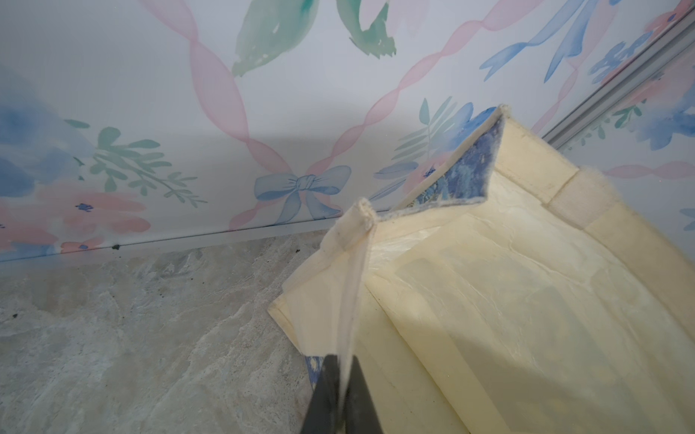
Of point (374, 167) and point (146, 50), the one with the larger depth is point (374, 167).
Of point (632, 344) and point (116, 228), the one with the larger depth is point (116, 228).
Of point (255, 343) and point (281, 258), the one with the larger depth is point (281, 258).
